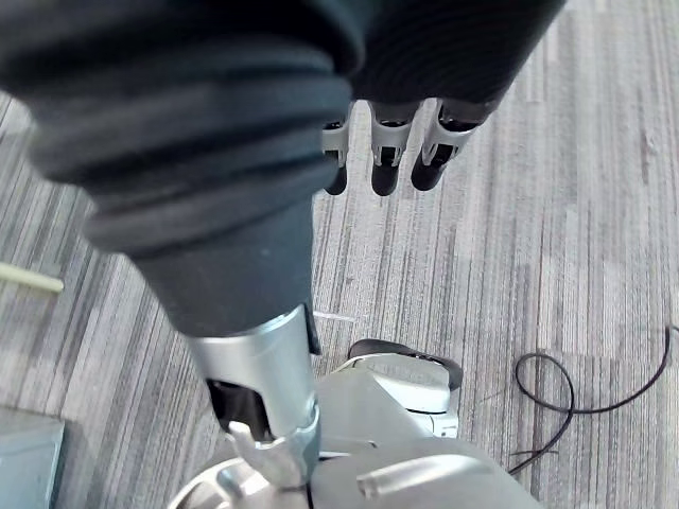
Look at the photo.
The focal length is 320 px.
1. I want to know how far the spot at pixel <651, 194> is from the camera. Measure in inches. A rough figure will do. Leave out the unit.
23
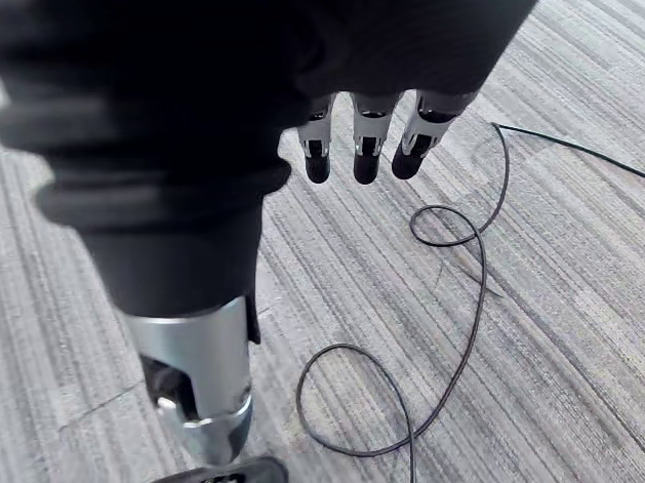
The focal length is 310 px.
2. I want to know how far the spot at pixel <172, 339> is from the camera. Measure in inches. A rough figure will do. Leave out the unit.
2
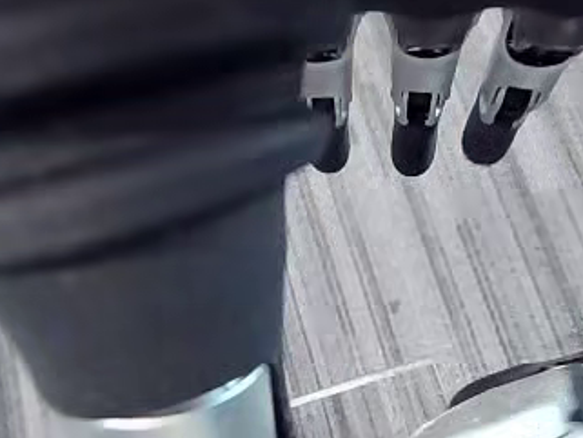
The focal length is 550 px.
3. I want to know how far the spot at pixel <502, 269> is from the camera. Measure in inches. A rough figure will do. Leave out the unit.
24
